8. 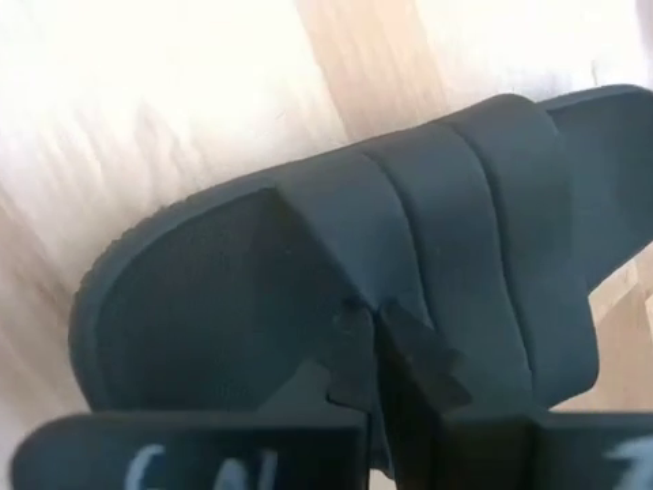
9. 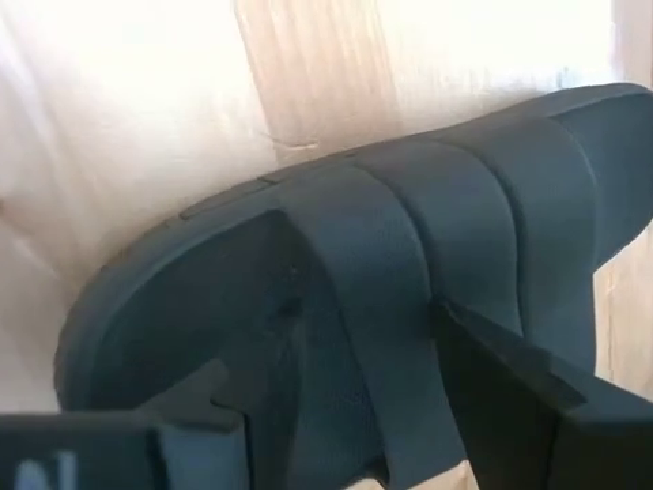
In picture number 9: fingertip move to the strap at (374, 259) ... 0.2 cm left, 1.6 cm up and 0.1 cm back
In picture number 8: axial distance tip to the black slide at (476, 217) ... 2.4 cm
